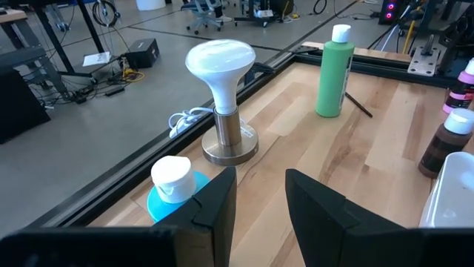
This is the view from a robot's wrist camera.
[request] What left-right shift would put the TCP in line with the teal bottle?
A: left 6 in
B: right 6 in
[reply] B
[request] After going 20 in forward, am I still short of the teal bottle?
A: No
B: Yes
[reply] A
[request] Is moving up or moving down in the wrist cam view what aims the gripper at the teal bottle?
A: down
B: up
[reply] B
